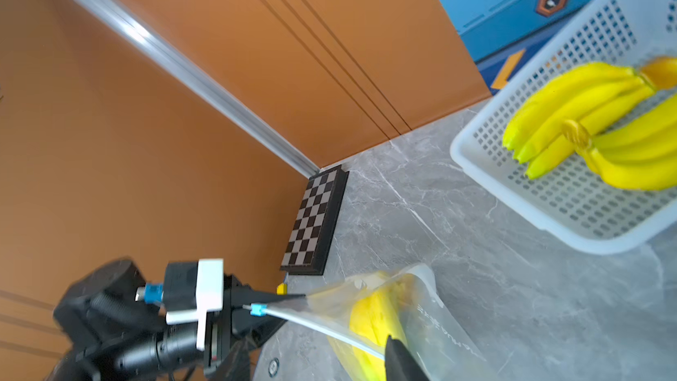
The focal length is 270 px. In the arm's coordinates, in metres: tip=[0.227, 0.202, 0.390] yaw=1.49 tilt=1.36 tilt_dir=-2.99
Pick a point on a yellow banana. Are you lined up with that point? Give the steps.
Yellow banana: at (643, 169)
Where the gripper would land if it went straight down: below the picture
Error right in the picture: about 0.191 m
Error up in the picture: about 0.217 m
Picture right, in the arm's axes = (cos(yaw), sin(yaw)) = (cos(1.49), sin(1.49)) = (0.081, 0.997)
Picture up, in the arm's axes = (-sin(yaw), cos(yaw)) = (-0.997, 0.081)
Move = error right * picture right + error up * picture up = 0.191 * (0.081, 0.997) + 0.217 * (-0.997, 0.081) = (-0.201, 0.208) m
New position = tip + move = (0.227, 0.202) + (-0.201, 0.208) = (0.026, 0.410) m
Length of the move = sqrt((-0.201)^2 + 0.208^2) = 0.289 m
Lined up (within 0.02 m)? 0.289 >= 0.02, so no
